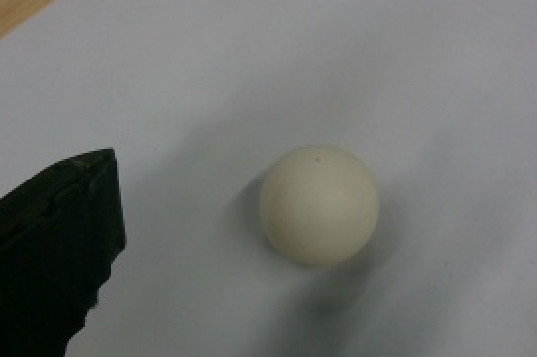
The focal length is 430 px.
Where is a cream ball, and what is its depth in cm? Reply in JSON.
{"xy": [322, 205], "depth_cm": 12.8}
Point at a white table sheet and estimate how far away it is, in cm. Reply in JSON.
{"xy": [468, 32], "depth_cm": 19.5}
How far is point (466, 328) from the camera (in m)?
0.145
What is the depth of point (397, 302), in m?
0.149
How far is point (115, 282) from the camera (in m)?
0.157
